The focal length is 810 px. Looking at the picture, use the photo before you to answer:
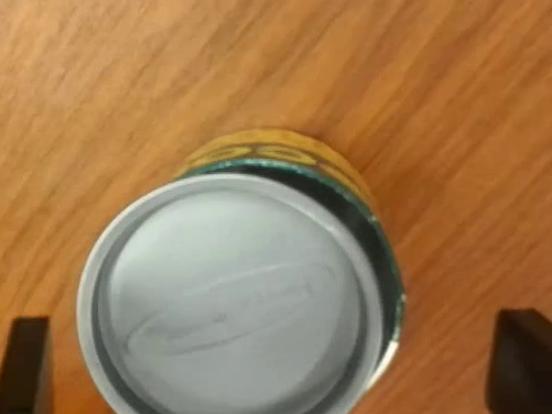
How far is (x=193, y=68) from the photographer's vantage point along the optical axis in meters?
0.226

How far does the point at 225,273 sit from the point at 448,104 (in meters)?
0.082

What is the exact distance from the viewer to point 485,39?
22.1cm

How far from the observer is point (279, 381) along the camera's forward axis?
0.610 feet

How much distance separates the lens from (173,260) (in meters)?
0.179

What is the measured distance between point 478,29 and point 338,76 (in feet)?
0.117

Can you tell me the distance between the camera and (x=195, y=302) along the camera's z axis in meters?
0.182

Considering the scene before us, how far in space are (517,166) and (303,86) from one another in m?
0.059

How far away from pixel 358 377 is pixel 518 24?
101mm

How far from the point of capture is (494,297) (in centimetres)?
23.6

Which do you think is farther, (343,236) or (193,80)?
(193,80)

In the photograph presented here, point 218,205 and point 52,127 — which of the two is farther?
point 52,127

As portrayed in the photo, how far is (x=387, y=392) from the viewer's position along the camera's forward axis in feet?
0.796

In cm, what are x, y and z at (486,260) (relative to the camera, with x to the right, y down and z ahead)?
(5.6, 1.5, 23.3)

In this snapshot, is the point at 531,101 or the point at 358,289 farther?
the point at 531,101

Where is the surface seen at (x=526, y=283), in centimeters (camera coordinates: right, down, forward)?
(6.6, 2.1, 23.4)

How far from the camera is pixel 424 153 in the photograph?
0.749 feet

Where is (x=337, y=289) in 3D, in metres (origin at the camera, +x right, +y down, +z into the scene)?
(0.013, 0.018, 0.180)

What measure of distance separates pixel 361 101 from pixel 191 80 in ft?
0.152

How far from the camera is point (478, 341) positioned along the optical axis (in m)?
0.238

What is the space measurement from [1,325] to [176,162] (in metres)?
0.078
